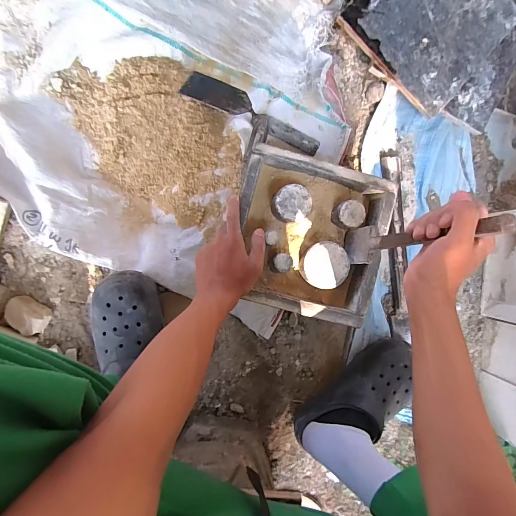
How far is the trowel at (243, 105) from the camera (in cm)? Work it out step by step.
Edge pixels: (186, 79), (319, 144)
Real size ≈ 27.2 cm
Apparent size = √((319 - 186)² + (144 - 79)²) = 148 px
Focal length ≈ 320 px
Distance = focal length × real size / apparent size = 320 × 27.2 / 148 = 58.8 cm
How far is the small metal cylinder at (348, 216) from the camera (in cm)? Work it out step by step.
Edge pixels: (331, 214), (365, 214)
Real size ≈ 5.6 cm
Apparent size = 365 - 331 = 34 px
Distance = focal length × real size / apparent size = 320 × 5.6 / 34 = 52.7 cm
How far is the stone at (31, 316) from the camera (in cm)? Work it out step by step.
Edge pixels: (6, 304), (46, 327)
Real size ≈ 7.8 cm
Apparent size = √((46 - 6)² + (327 - 304)²) = 46 px
Distance = focal length × real size / apparent size = 320 × 7.8 / 46 = 54.3 cm
